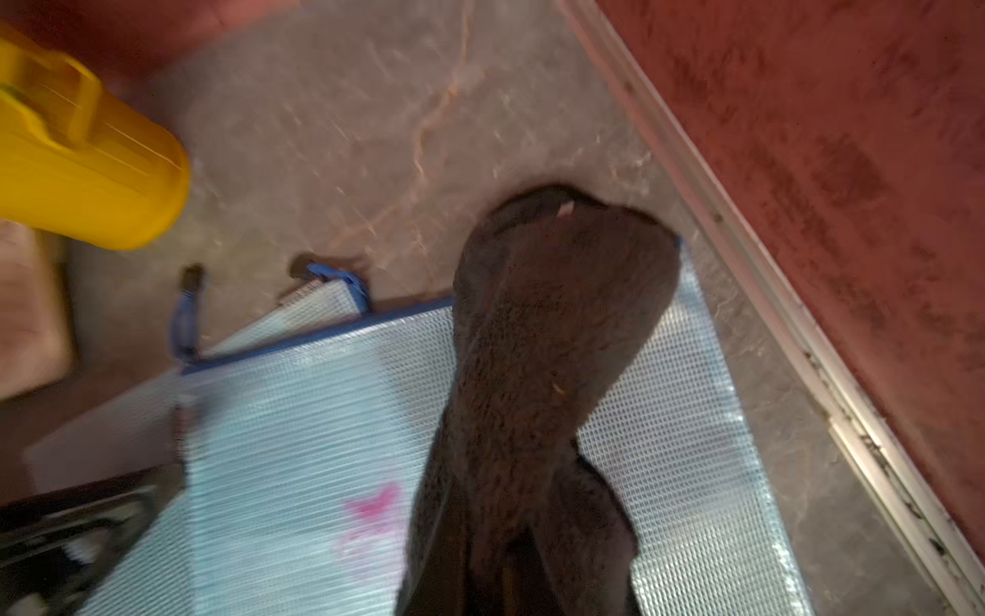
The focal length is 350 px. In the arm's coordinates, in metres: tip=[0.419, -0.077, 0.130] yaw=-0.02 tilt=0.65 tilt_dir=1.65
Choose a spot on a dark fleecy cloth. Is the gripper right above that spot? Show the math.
Dark fleecy cloth: pixel (521, 537)
Where the gripper would land: (488, 502)
Gap right in the picture: about 0.009 m
Gap up in the picture: about 0.001 m
Picture right, in the arm's axes = (cos(yaw), sin(yaw)) = (cos(-0.02), sin(-0.02)) = (1.000, -0.020)
Picture up, in the arm's axes = (-sin(yaw), cos(yaw)) = (0.020, 1.000)
Move = gap right * picture right + gap up * picture up = 0.009 * (1.000, -0.020) + 0.001 * (0.020, 1.000) = (0.009, 0.001) m
New position = tip + move = (0.419, -0.077) + (0.009, 0.001) = (0.428, -0.076) m
Distance to move = sqrt(0.009^2 + 0.001^2) = 0.009 m
Lined up (within 0.02 m)? 0.009 < 0.02, so yes
